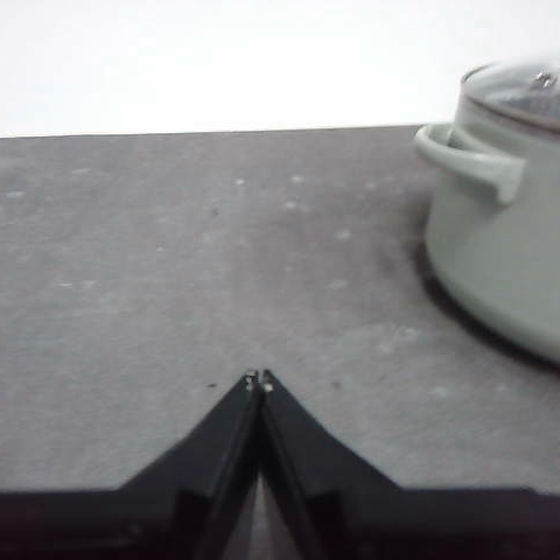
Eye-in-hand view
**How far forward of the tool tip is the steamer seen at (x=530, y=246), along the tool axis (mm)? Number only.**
156

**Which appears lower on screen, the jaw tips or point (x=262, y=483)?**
point (x=262, y=483)

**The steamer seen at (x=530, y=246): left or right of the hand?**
right

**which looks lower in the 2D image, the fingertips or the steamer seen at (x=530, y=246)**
the fingertips

